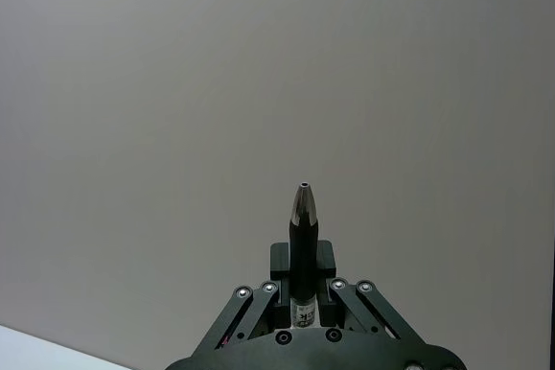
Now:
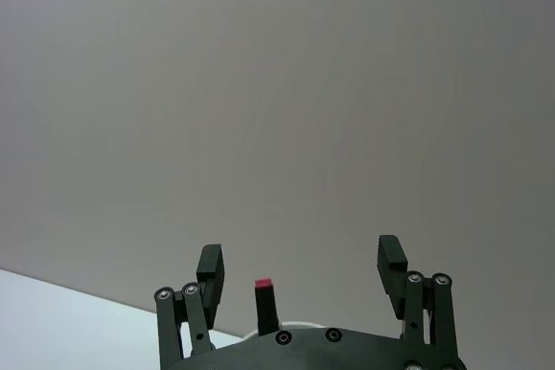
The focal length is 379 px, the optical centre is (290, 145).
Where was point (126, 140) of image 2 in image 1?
[105, 185]
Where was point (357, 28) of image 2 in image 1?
[334, 104]
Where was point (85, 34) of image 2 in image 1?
[77, 80]
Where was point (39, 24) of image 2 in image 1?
[32, 66]
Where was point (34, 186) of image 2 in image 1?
[2, 223]
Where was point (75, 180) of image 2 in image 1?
[47, 220]
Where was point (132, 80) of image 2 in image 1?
[119, 129]
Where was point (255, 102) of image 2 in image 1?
[236, 161]
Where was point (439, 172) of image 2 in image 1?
[402, 241]
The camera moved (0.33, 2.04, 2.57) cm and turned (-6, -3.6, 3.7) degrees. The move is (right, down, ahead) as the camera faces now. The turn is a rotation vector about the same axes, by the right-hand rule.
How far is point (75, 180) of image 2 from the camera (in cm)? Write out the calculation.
Same point in image 1: (47, 220)
Lens distortion: small
With the camera's turn undone = (47, 220) rotated by (6, 3.6, -3.7) degrees = (87, 191)
Parallax in x = 87 - 75 = 12 px
Pixels from centre = 87 - 290 = -203 px
Depth = (focal length * move right - pixels from centre * move ahead) / parallax = (379 * 0.33 - (-203) * 2.57) / 12 = (125.07 - (-521.71)) / 12 = 646.78 / 12 = 53.9 cm
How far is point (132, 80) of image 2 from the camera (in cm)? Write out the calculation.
Same point in image 1: (119, 129)
Lens distortion: small
With the camera's turn undone = (119, 129) rotated by (6, 3.6, -3.7) degrees = (144, 100)
Parallax in y = 100 - 80 = 20 px
Pixels from centre = 100 - 145 = -45 px
Depth = (focal length * move down - pixels from centre * move ahead) / parallax = (379 * 2.04 - (-45) * 2.57) / 20 = (773.16 - (-115.65)) / 20 = 888.81 / 20 = 44.4 cm
